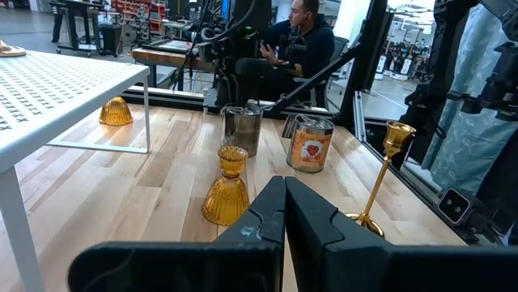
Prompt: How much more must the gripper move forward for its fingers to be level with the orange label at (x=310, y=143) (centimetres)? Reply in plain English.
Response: Ignoring sideways offset, the orange label at (x=310, y=143) is ahead of the fingertips along the gripper's axis by 36.5 cm.

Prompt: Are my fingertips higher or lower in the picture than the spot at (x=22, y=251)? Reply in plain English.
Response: In the picture, the fingertips appear higher than the spot at (x=22, y=251).

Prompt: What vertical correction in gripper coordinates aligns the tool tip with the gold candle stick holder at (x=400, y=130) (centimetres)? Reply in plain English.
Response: The up/down move of the end effector in its own frame that lines it up with the gold candle stick holder at (x=400, y=130) is 2.8 cm down.

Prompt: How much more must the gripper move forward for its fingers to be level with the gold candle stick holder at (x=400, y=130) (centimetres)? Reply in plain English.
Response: Ignoring sideways offset, the gold candle stick holder at (x=400, y=130) is ahead of the fingertips along the gripper's axis by 19.2 cm.

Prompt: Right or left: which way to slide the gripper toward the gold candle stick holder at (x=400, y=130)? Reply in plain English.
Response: Compared with the jaws, the gold candle stick holder at (x=400, y=130) is off to the right.

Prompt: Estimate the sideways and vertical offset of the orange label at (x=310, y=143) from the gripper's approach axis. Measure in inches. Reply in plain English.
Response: To center the orange label at (x=310, y=143) on the tool axis, the gripper moves 3.2 in right and 4.0 in down.

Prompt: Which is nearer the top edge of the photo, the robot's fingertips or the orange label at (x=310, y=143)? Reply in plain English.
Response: The orange label at (x=310, y=143) is closer to the top edge than the robot's fingertips.

